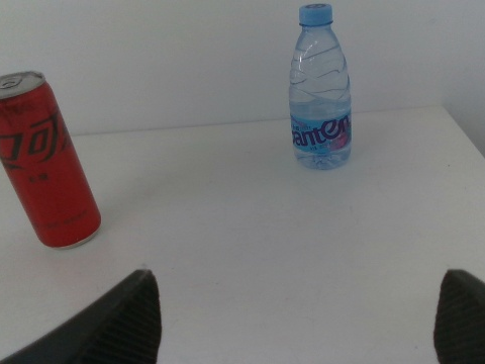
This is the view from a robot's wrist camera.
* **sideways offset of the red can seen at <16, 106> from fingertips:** left by 19.6 centimeters
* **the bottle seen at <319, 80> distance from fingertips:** 35.4 centimeters
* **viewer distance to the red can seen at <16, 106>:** 33.7 centimeters
